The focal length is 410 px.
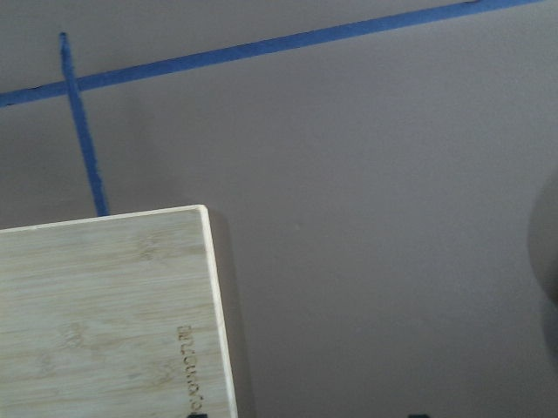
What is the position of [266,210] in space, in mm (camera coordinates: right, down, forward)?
(-10, -1, 322)

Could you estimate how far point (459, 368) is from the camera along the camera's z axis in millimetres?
337

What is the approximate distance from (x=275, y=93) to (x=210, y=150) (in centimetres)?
6.7

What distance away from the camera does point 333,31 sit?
12.47 inches

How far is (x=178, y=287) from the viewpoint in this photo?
302 mm

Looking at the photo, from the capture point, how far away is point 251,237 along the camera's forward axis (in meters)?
0.322

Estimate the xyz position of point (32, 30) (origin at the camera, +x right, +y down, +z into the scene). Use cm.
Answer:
(-18.9, -13.8, 30.8)

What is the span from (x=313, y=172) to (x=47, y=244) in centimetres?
20.6

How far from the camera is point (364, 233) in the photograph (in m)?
0.328

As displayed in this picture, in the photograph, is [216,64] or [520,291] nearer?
[216,64]

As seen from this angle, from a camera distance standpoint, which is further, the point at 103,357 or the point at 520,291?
the point at 520,291

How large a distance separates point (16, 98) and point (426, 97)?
319 millimetres

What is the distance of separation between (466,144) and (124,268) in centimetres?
28.4

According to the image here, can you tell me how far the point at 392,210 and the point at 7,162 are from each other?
30.4cm

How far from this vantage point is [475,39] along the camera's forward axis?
0.321 meters

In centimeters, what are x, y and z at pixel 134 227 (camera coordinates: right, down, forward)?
(-10.7, 1.2, 30.0)

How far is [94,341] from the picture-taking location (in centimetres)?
30.3

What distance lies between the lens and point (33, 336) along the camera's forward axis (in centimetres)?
30.1

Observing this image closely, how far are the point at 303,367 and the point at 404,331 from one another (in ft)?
0.290

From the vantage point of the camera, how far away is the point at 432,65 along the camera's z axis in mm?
321
